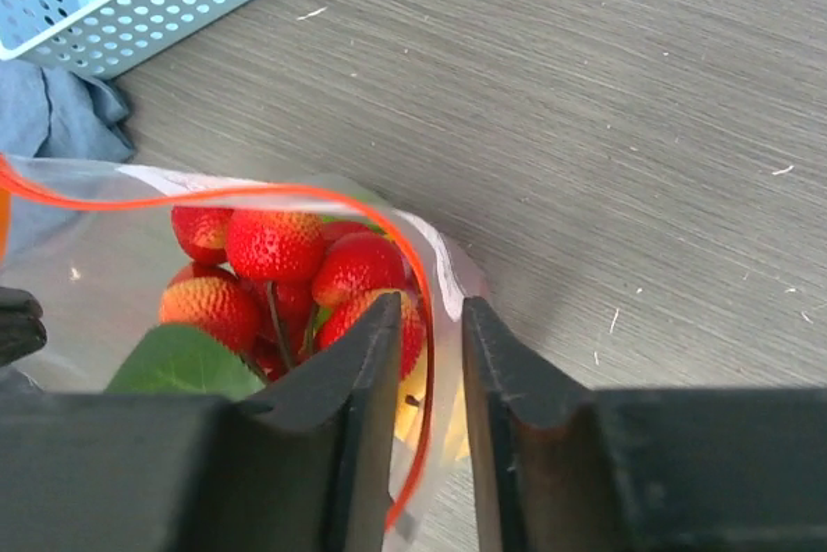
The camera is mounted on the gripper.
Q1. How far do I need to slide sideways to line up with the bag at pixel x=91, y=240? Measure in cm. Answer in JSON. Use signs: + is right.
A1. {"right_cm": -28.9}

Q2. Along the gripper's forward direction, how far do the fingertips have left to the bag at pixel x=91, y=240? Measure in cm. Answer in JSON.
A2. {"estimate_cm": 20.9}

